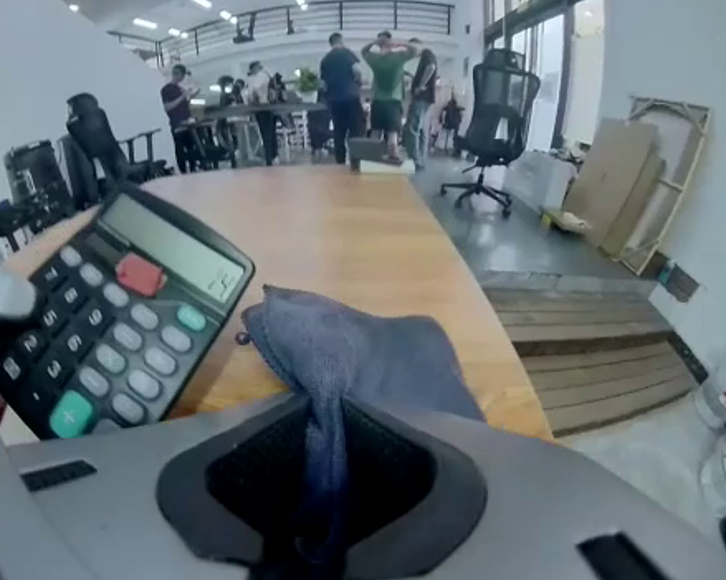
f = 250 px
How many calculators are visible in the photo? There is one calculator.
For the log: distance between the spot at [108, 326] and the calculator at [114, 326]? roughly 0.4 cm
Can you measure the spot at [161, 354] to the spot at [167, 380]? roughly 1.4 cm
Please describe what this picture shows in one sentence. The picture shows a wooden table with a calculator and a dark blue-grey cloth near a gripper, in an open office where several people are standing in the background.
Compute the depth of the calculator at [114, 326] in camera coordinates. roughly 9.5 cm
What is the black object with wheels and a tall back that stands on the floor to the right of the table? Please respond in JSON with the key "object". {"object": "office chair"}
